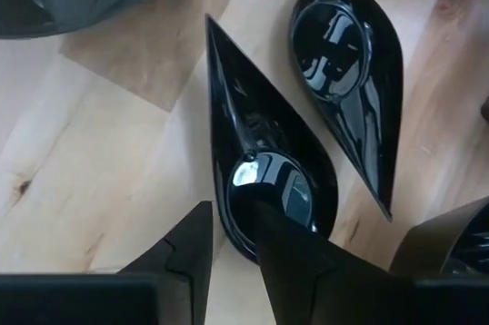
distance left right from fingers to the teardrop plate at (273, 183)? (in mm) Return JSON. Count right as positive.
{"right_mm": 15}
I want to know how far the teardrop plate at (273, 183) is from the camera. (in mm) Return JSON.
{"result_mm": 111}
